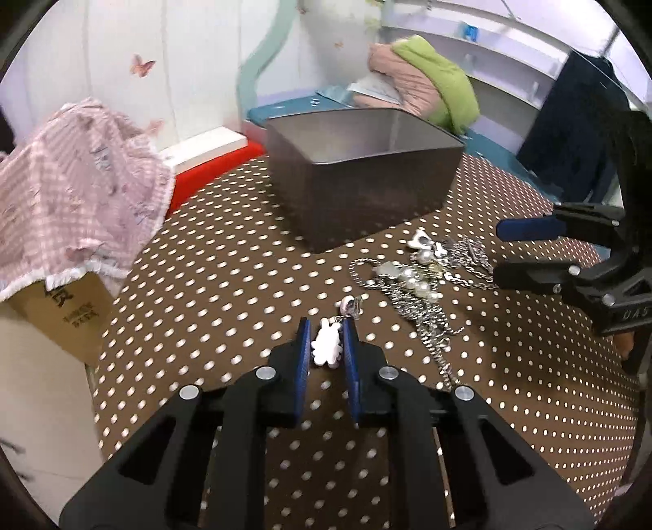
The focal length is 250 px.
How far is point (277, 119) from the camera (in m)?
0.17
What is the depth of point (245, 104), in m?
1.15
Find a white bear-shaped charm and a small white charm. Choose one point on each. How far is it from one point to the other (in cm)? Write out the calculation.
White bear-shaped charm: at (327, 350), depth: about 12.2 cm
Small white charm: at (422, 241), depth: about 17.7 cm
Difference across the image: about 9.3 cm
Depth difference = 17.7 - 12.2 = 5.5 cm
Distance = sqrt(difference across the image^2 + depth difference^2) = sqrt(9.3^2 + 5.5^2) = 10.8 cm
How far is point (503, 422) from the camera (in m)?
0.05
